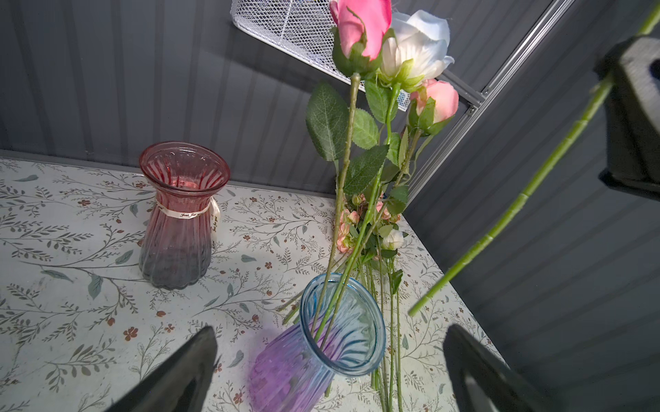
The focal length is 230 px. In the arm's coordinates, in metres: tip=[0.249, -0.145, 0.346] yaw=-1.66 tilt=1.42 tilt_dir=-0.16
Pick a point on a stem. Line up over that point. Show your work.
Stem: at (356, 76)
Spot straight below the gripper: below the image
Gap right in the image ≈ -0.006 m
Gap up in the image ≈ 0.159 m
Image right, in the arm's axes = (cos(yaw), sin(yaw)) = (cos(-1.66), sin(-1.66)) = (-0.089, -0.996)
Image up, in the arm's axes = (-sin(yaw), cos(yaw)) = (0.996, -0.089)
Move = gap right × image right + gap up × image up = -0.006 × (-0.089, -0.996) + 0.159 × (0.996, -0.089) = (0.159, -0.008) m
Goal = tip + move = (0.249, -0.145) + (0.159, -0.008) = (0.408, -0.153) m
Length of the move = √(0.159² + (-0.008)²) = 0.159 m
Lined up to begin with (within 0.02 m)? 0.159 ≥ 0.02, so no
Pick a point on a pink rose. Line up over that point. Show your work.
Pink rose: at (370, 14)
Spot straight below the gripper: below the image
Gap right in the image ≈ -0.013 m
Gap up in the image ≈ 0.172 m
Image right, in the arm's axes = (cos(yaw), sin(yaw)) = (cos(-1.66), sin(-1.66)) = (-0.089, -0.996)
Image up, in the arm's axes = (-sin(yaw), cos(yaw)) = (0.996, -0.089)
Move = gap right × image right + gap up × image up = -0.013 × (-0.089, -0.996) + 0.172 × (0.996, -0.089) = (0.172, -0.002) m
Goal = tip + move = (0.249, -0.145) + (0.172, -0.002) = (0.421, -0.147) m
Length of the move = √(0.172² + (-0.002)²) = 0.172 m
Lined up to begin with (within 0.02 m)? 0.172 ≥ 0.02, so no
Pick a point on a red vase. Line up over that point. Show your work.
Red vase: at (186, 172)
Spot straight below the gripper: below the image
Gap right in the image ≈ -0.157 m
Gap up in the image ≈ 0.254 m
Image right, in the arm's axes = (cos(yaw), sin(yaw)) = (cos(-1.66), sin(-1.66)) = (-0.089, -0.996)
Image up, in the arm's axes = (-sin(yaw), cos(yaw)) = (0.996, -0.089)
Move = gap right × image right + gap up × image up = -0.157 × (-0.089, -0.996) + 0.254 × (0.996, -0.089) = (0.267, 0.134) m
Goal = tip + move = (0.249, -0.145) + (0.267, 0.134) = (0.516, -0.011) m
Length of the move = √(0.267² + 0.134²) = 0.299 m
Lined up to begin with (within 0.02 m)? 0.299 ≥ 0.02, so no
